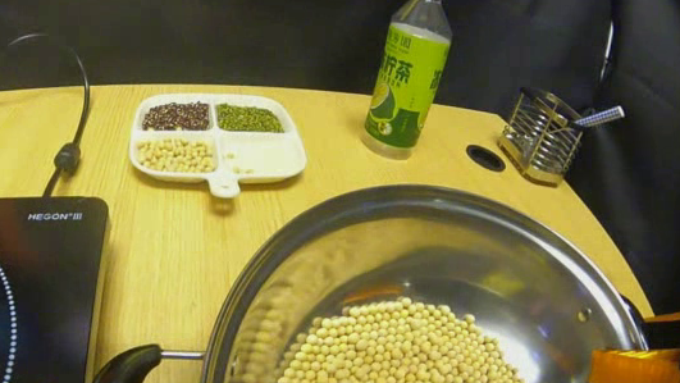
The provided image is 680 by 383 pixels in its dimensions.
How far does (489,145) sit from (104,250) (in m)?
0.495

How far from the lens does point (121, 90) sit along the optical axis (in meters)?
0.429

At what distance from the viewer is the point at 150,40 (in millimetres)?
492

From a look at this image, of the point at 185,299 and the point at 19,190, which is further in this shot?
the point at 19,190

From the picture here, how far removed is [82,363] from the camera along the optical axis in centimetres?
13.0

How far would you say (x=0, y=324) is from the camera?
0.412 feet

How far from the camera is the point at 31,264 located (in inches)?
6.25

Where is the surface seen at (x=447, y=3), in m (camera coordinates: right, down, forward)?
(0.209, -0.343, 0.605)

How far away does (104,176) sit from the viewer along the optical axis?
29.6 cm

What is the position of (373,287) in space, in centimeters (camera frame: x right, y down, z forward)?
(2.3, 6.5, 25.0)

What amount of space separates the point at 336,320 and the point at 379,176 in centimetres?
20.1

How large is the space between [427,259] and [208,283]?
14.2 cm

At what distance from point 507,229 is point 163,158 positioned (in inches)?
10.63

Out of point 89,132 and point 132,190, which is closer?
point 132,190

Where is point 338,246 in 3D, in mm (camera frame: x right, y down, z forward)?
(0, 33, 223)

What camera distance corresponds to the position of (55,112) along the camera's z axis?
1.191 feet

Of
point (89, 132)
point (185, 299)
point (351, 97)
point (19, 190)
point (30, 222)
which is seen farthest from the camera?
point (351, 97)

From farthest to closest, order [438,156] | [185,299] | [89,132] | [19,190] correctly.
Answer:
1. [438,156]
2. [89,132]
3. [19,190]
4. [185,299]

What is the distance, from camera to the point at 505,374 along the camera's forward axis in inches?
9.10

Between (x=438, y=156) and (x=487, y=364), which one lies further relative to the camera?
(x=438, y=156)

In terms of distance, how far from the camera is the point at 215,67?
555mm

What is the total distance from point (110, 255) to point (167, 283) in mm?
46

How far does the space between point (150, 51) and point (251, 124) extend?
248mm
